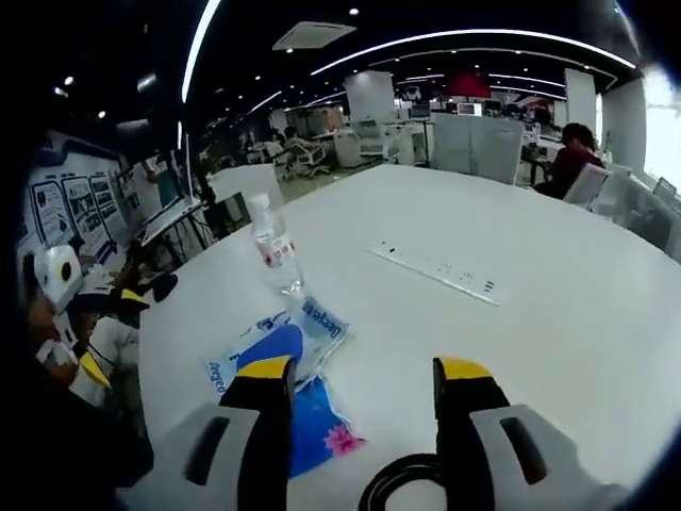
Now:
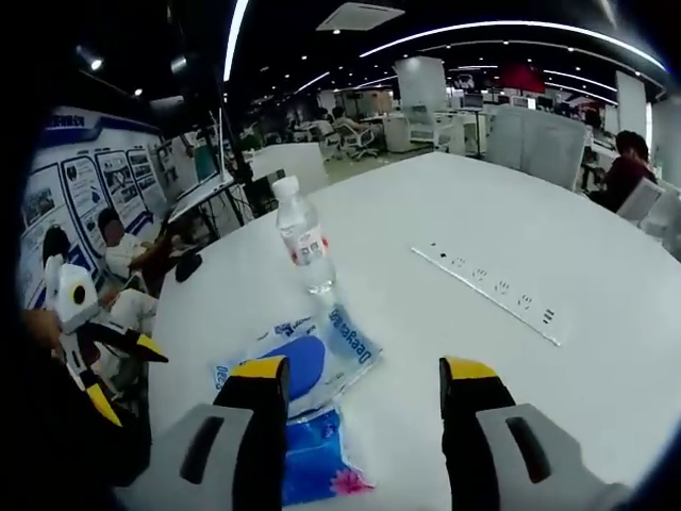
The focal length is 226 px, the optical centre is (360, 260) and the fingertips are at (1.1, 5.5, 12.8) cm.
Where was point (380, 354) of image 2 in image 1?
[348, 328]
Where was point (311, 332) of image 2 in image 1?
[288, 322]
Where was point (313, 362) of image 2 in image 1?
[294, 344]
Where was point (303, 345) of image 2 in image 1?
[283, 333]
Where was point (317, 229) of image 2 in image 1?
[286, 235]
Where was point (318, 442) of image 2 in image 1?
[309, 407]
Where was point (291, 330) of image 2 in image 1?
[271, 323]
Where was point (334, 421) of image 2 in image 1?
[319, 386]
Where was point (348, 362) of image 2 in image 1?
[322, 338]
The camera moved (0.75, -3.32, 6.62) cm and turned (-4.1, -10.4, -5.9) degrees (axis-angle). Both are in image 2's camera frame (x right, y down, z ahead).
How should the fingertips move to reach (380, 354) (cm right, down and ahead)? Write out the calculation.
Match in image 1: (348, 328)
Lens distortion: too large to triangulate
Depth ~ 23.1 cm
Right of the camera ~ 2.2 cm
Down from the camera ~ 10.2 cm
Offset = (right, down, depth) - fingertips = (2.2, 10.2, 23.1) - (1.1, 5.5, 12.8) = (1.1, 4.7, 10.3) cm
Between the fingers? no
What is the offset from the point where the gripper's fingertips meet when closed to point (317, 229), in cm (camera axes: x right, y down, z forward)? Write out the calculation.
Match in image 1: (286, 235)
Lens distortion: too large to triangulate
Depth ~ 28.8 cm
Right of the camera ~ -5.6 cm
Down from the camera ~ -4.1 cm
Offset = (right, down, depth) - fingertips = (-5.6, -4.1, 28.8) - (1.1, 5.5, 12.8) = (-6.7, -9.6, 16.0) cm
Between the fingers? no
